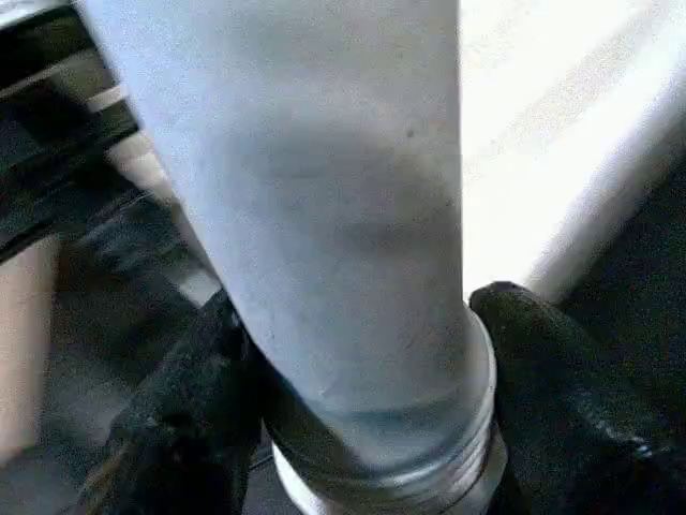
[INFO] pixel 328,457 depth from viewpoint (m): 0.082
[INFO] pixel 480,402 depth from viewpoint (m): 0.083
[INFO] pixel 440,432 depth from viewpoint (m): 0.082
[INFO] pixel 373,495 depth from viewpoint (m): 0.081
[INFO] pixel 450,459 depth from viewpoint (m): 0.083
